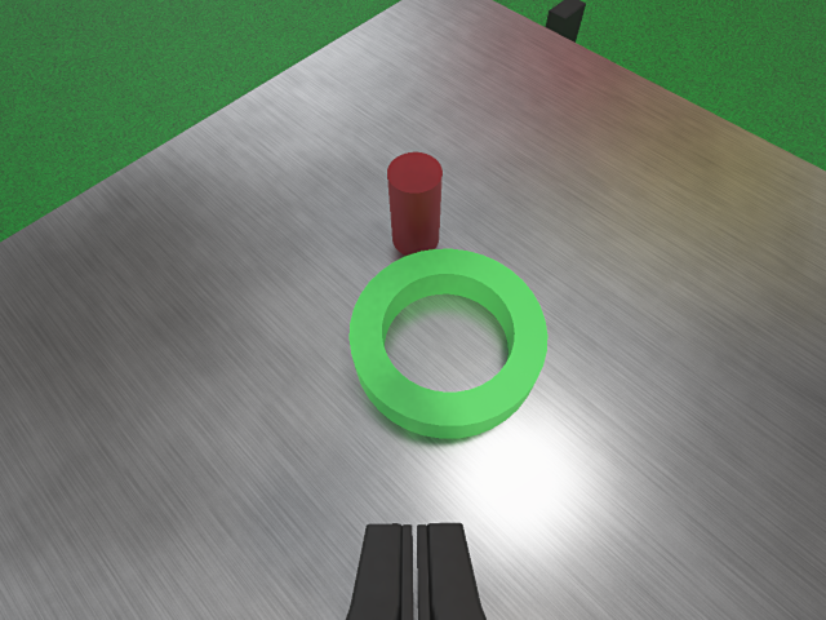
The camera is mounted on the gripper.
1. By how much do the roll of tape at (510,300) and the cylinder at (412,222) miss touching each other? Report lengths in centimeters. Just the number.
1.3
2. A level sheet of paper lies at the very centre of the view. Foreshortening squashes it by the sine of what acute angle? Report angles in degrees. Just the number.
61
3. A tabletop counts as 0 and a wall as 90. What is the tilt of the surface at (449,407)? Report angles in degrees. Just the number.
0
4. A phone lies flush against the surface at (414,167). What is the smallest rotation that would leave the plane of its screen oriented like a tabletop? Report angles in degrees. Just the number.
0
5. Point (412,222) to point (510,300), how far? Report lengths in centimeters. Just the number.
7.6
